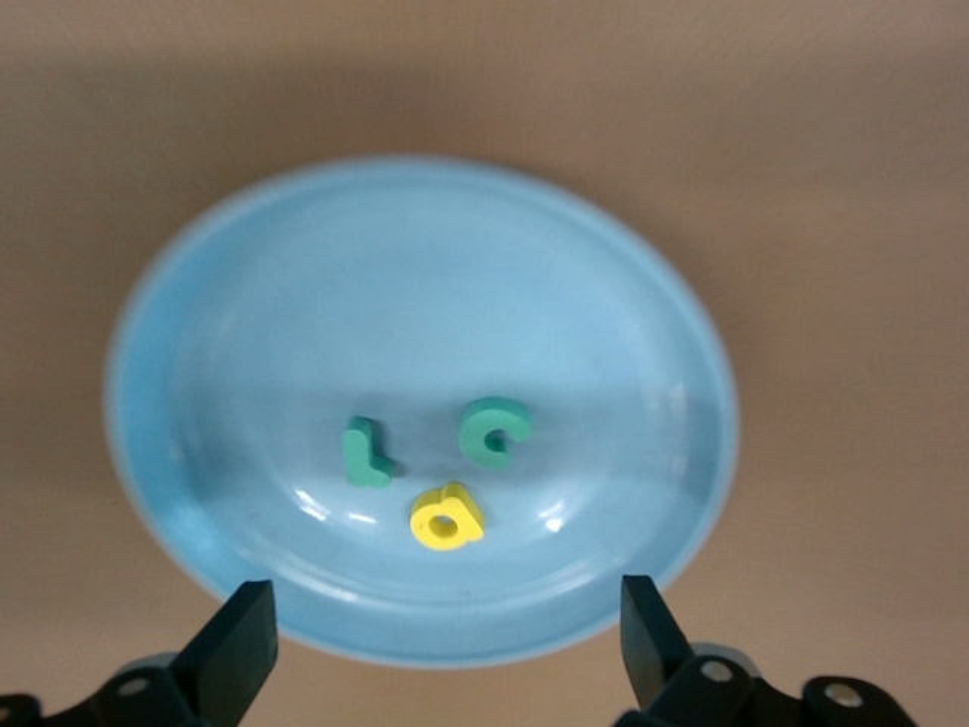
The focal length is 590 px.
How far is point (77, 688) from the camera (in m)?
0.297
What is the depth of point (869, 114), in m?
0.164
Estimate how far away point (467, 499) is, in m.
0.225
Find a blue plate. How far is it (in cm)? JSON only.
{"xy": [199, 318], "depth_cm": 18.2}
